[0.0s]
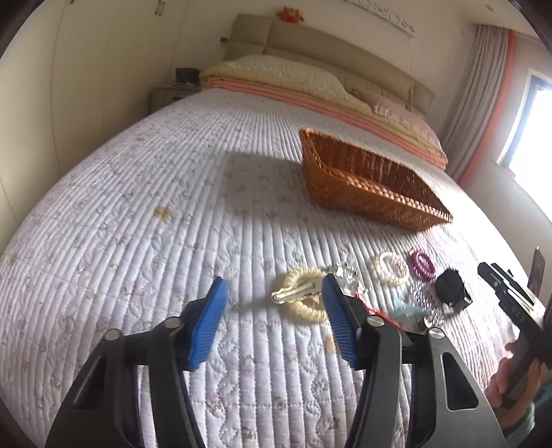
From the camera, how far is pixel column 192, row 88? ~1.283m
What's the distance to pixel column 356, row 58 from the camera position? ~1.289m
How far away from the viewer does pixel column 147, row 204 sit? ~0.212m
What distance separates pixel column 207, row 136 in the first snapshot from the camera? ~0.389m
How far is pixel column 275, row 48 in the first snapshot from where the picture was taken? ~1.251m
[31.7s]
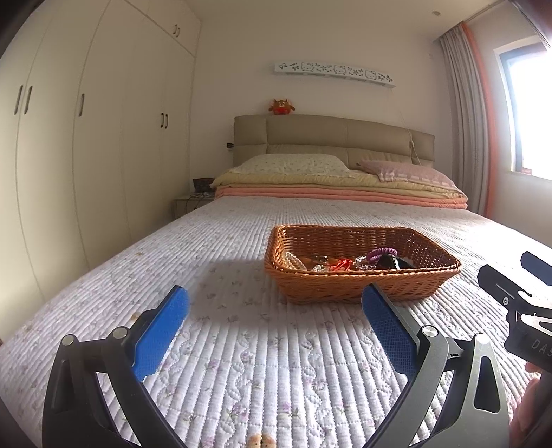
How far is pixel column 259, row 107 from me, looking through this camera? ~1.802m
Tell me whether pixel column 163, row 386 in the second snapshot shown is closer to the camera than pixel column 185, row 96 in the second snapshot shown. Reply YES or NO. YES
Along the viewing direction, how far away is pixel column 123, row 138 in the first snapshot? ~0.320m
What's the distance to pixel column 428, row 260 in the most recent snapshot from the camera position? ~0.305m
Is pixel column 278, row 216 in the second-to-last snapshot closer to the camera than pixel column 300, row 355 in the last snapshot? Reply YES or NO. NO
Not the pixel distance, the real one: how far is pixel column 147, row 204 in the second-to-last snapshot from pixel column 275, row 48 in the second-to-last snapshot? ~1.690m
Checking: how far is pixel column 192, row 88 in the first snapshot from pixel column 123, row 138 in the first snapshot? ~1.310m
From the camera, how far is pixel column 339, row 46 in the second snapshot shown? ~1.543m
